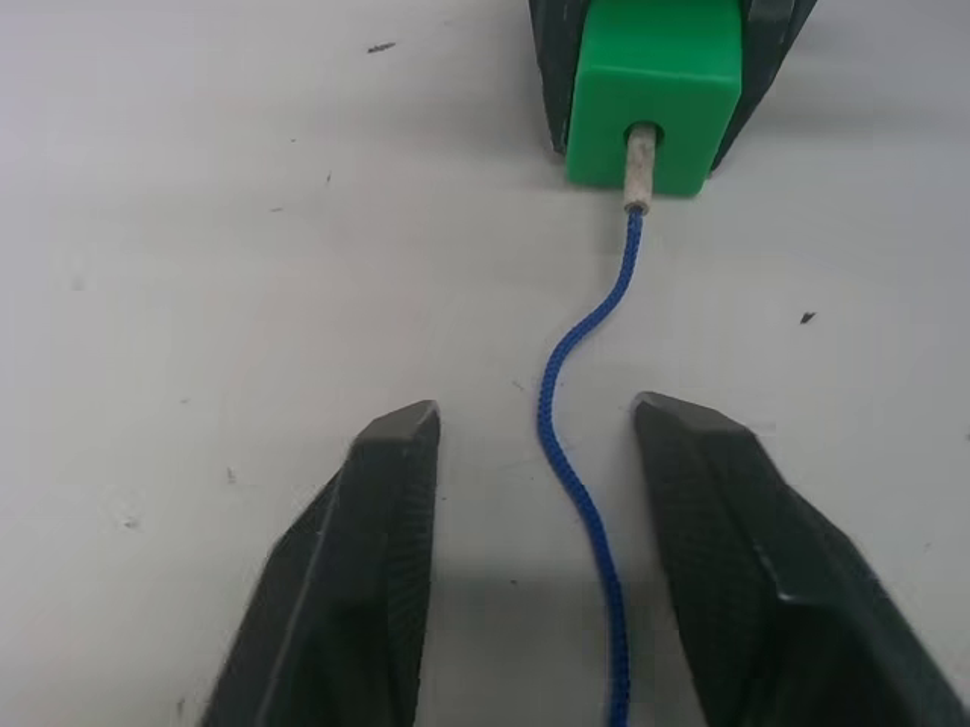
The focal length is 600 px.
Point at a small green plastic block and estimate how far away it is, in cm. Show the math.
Pixel: (658, 59)
Edge pixels: (574, 82), (735, 101)
Span in pixels = sqrt((735 - 574)**2 + (101 - 82)**2) = 162 px
Real span ~ 2.7 cm
Depth = focal length * real span / span in pixels = 600 * 2.7 / 162 = 10.0 cm
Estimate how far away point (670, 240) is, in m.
0.116
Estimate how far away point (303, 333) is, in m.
0.110
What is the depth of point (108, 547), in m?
0.093
